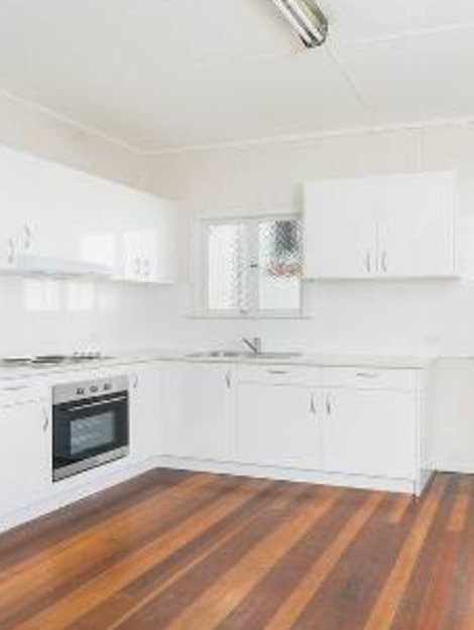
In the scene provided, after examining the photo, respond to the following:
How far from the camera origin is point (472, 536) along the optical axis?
3701mm

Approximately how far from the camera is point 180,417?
17.0ft

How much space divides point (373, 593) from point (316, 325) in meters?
2.70

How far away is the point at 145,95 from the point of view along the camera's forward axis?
4.51 m

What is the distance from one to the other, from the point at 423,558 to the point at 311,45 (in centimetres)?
269

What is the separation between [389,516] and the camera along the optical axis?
4.05 metres

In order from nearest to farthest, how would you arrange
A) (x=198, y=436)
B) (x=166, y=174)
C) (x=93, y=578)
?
(x=93, y=578), (x=198, y=436), (x=166, y=174)

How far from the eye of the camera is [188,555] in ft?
11.2

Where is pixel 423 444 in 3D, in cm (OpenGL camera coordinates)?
(127, -88, -459)

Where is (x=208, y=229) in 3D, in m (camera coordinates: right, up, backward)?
(-0.25, 0.75, -5.93)

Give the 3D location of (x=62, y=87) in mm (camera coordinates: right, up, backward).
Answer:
(-1127, 1468, -4344)

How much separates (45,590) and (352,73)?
3270 millimetres

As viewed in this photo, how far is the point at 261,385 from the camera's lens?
490 centimetres

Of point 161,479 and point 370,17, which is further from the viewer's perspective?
point 161,479

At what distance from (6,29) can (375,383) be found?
3079 mm

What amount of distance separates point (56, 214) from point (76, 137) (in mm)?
1068

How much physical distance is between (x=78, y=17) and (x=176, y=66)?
2.57ft

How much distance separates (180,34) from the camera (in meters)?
3.54

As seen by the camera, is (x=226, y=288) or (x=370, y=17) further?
(x=226, y=288)

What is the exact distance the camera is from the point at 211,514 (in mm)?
4113

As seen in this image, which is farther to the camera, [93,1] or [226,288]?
[226,288]

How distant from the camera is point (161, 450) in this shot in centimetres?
522

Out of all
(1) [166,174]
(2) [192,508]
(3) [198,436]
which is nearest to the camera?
(2) [192,508]
